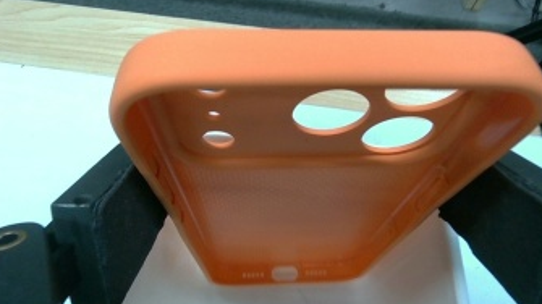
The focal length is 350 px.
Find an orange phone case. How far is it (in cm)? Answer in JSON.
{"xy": [293, 199], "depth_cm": 9.3}
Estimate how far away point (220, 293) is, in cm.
17.5
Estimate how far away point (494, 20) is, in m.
1.292
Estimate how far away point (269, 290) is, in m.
0.176
